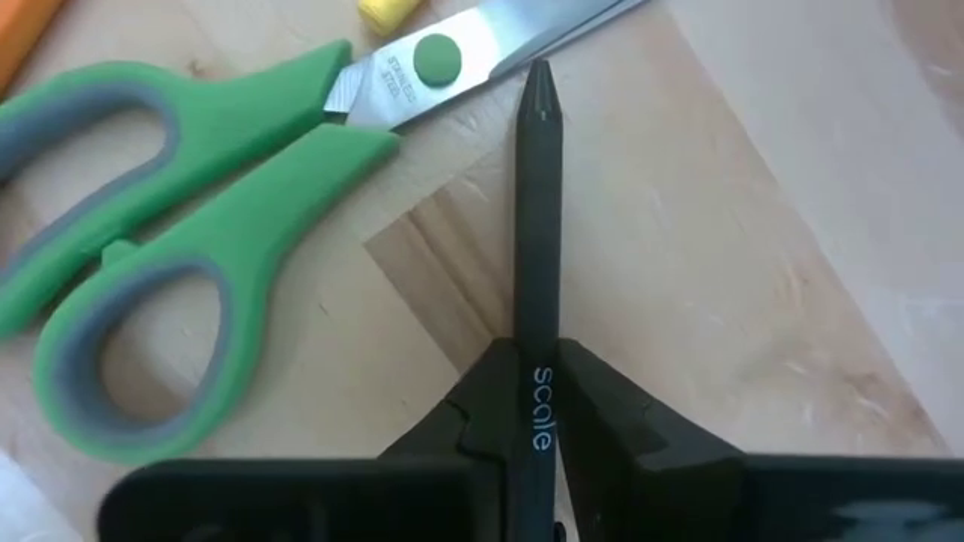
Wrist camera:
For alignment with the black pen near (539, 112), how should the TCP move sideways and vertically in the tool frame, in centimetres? right 0.1 cm / up 5.2 cm
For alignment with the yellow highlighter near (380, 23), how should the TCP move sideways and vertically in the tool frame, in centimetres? left 3.2 cm / up 6.9 cm
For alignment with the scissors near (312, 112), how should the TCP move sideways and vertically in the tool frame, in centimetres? left 4.6 cm / up 5.2 cm
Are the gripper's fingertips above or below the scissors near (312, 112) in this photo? below
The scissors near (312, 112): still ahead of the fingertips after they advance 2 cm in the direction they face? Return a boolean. false
